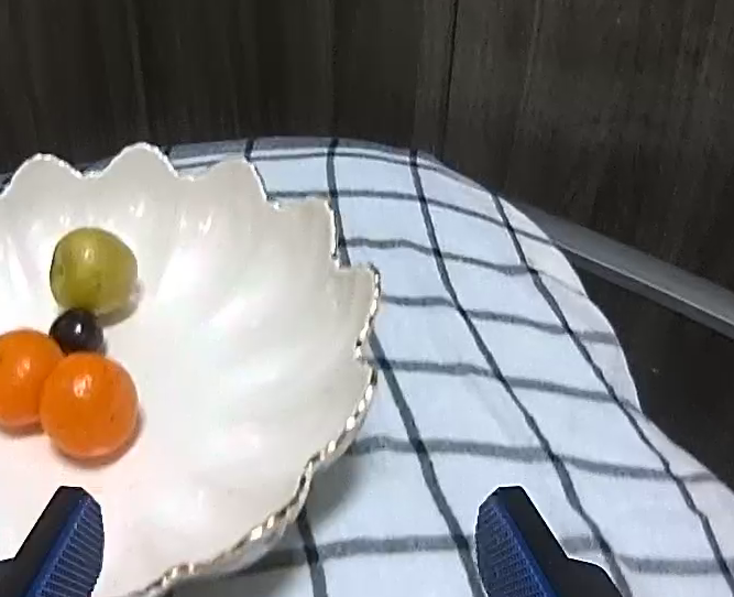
For this image, is the spot at pixel <489, 212> less than 0.7 m away from the camera? Write 1 for yes and 0 for no.
Answer: 1
Guess how far the spot at pixel <249, 123> is from the lens. (Unit: metres)
Answer: 0.683
Depth estimate for the spot at pixel <612, 252>, please. (Unit: metres)
Answer: 0.530
What's the distance to the spot at pixel <358, 319> from the camera position? (Unit: metres)
Answer: 0.282
